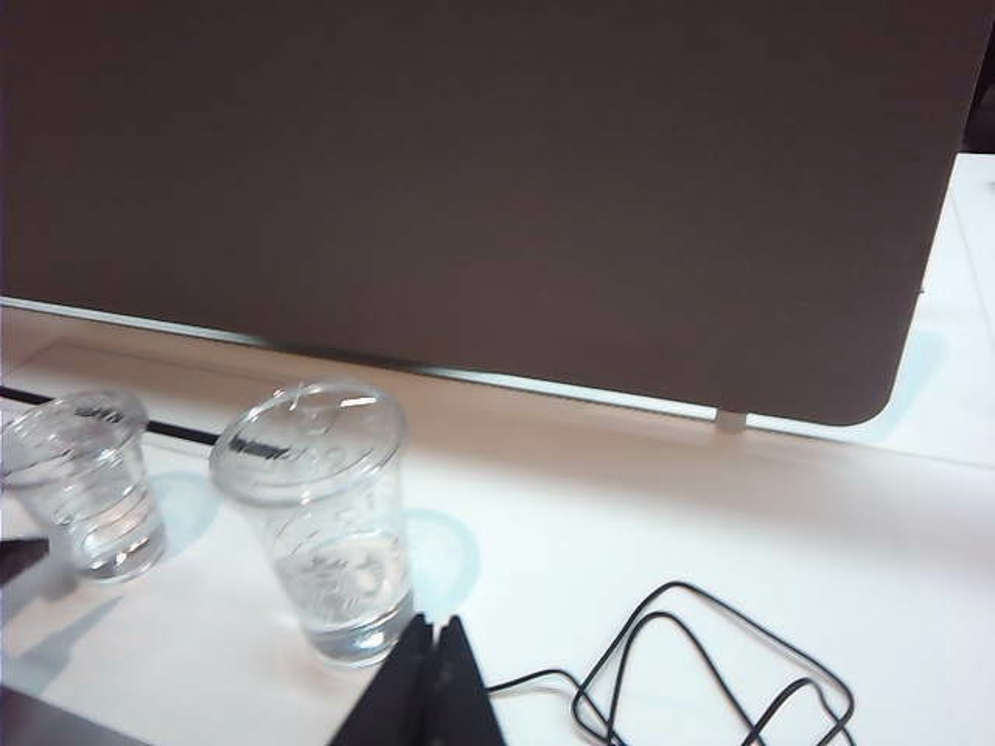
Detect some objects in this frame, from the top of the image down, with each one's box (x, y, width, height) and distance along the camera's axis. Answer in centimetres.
- dark desk divider panel: [3, 0, 989, 423], 43.4 cm
- clear plastic cup: [210, 379, 204, 286], 33.7 cm
- thin black cable: [0, 385, 218, 61], 61.0 cm
- clear plastic cup: [0, 392, 166, 189], 42.8 cm
- thin black cable: [488, 581, 367, 165], 37.7 cm

